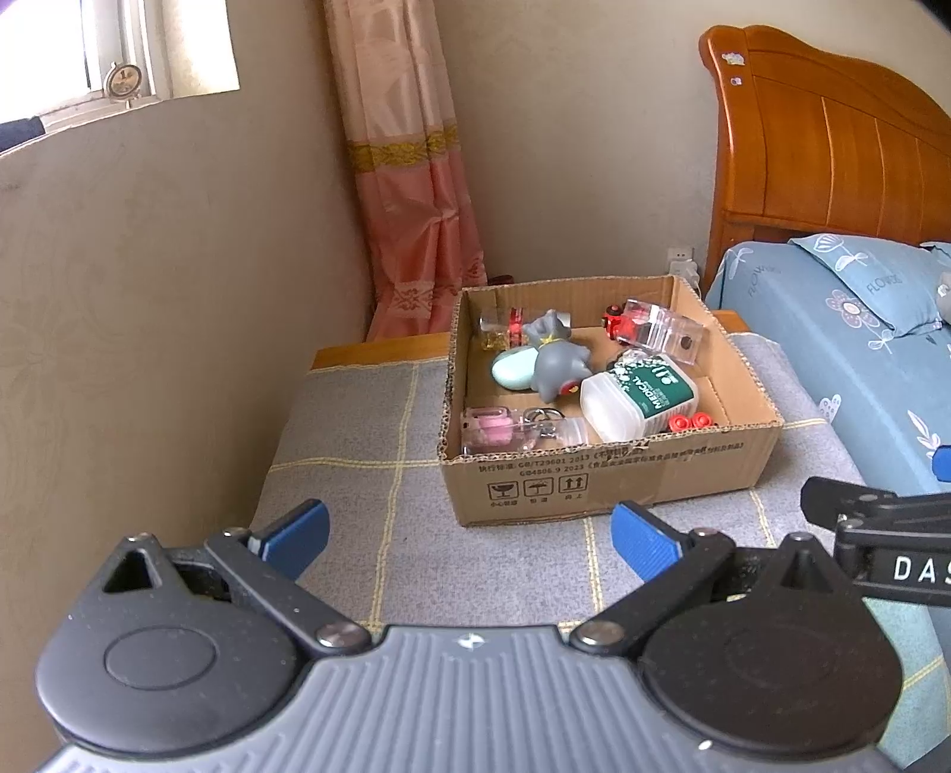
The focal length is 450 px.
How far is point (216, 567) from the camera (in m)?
0.080
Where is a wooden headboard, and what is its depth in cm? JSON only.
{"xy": [797, 119], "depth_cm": 75.0}
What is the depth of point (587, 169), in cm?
106.0
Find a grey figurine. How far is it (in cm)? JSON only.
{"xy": [563, 361], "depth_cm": 36.9}
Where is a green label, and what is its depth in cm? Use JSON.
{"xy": [648, 379], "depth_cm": 34.1}
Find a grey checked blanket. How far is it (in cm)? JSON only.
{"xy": [358, 441], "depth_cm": 40.9}
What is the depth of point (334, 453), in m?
0.399
